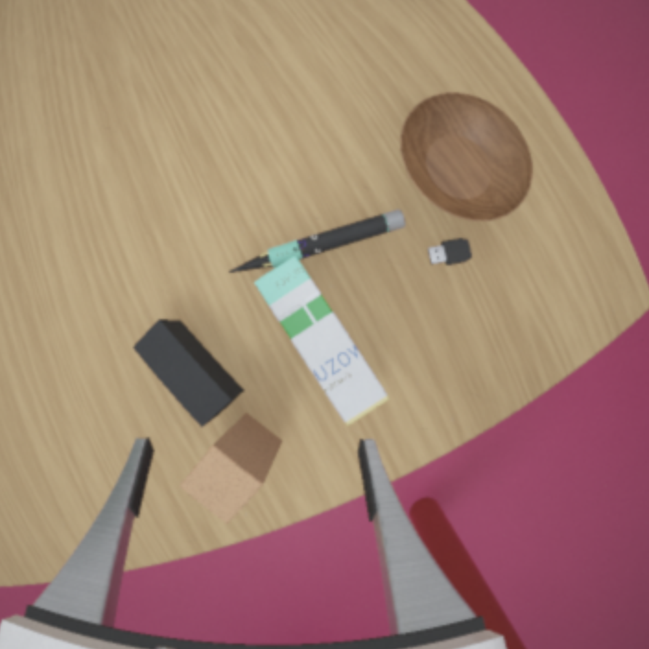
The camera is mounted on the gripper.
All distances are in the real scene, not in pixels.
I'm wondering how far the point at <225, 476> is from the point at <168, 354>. roughly 9 cm
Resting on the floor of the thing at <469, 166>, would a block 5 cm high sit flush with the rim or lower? no
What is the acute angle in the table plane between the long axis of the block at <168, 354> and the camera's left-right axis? roughly 45 degrees
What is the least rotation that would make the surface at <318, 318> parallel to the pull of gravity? roughly 90 degrees
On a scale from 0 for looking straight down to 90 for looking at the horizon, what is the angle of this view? roughly 1 degree
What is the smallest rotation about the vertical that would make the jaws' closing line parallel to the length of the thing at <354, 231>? roughly 16 degrees
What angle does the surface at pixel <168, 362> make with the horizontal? roughly 0 degrees
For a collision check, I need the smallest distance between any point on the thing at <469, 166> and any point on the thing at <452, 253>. roughly 2 cm
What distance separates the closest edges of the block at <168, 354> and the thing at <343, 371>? roughly 6 cm
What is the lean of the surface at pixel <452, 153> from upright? roughly 90 degrees
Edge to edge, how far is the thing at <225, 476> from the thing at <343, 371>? roughly 5 cm
